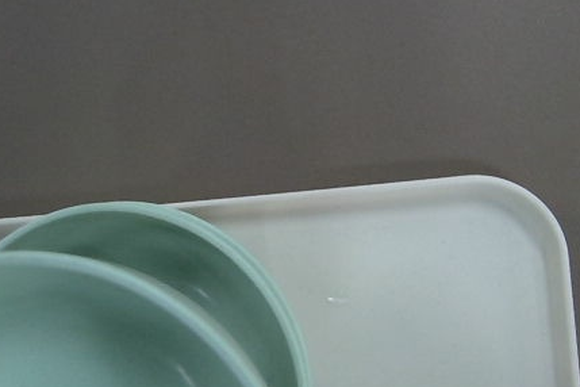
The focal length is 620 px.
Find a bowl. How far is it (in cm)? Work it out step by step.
Position in the image: (164, 242)
Edge pixels: (62, 210), (310, 379)
Apparent span = √((310 − 62)² + (379 − 210)²) = 300 px
Real span ≈ 13.2 cm
Distance from the camera = focal length × real span ÷ apparent span = 620 × 13.2 ÷ 300 = 27.3 cm
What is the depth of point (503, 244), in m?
0.26
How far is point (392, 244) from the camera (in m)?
0.26
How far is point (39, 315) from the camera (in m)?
0.20
